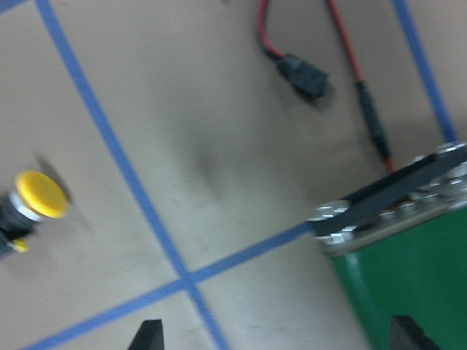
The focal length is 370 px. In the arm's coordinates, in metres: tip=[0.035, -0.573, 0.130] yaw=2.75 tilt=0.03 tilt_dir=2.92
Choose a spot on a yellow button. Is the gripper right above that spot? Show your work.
Yellow button: at (40, 193)
Going straight down, the gripper lands at: (256, 246)
Gap right in the picture ~ -0.152 m
Gap up in the picture ~ 0.050 m
Picture right, in the arm's axes = (cos(yaw), sin(yaw)) = (cos(2.75), sin(2.75)) = (-0.924, 0.382)
Picture up, in the arm's axes = (-sin(yaw), cos(yaw)) = (-0.382, -0.924)
Move = gap right * picture right + gap up * picture up = -0.152 * (-0.924, 0.382) + 0.050 * (-0.382, -0.924) = (0.121, -0.104) m
Goal = tip + move = (0.035, -0.573) + (0.121, -0.104) = (0.156, -0.677) m
Distance to move = sqrt(0.121**2 + (-0.104)**2) = 0.160 m
Lined up (within 0.02 m)? 0.160 >= 0.02, so no
